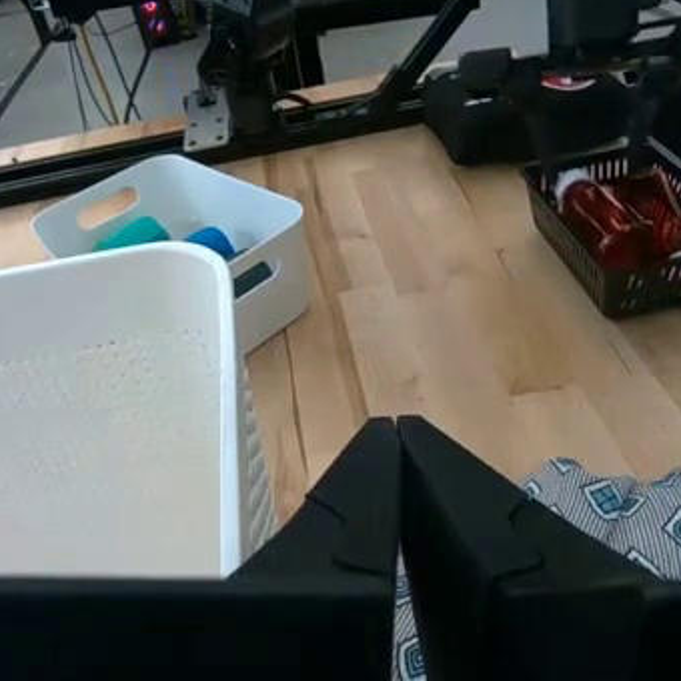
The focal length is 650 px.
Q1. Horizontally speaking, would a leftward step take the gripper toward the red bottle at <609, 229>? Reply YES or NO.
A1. NO.

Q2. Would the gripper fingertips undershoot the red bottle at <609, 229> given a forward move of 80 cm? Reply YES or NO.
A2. NO.

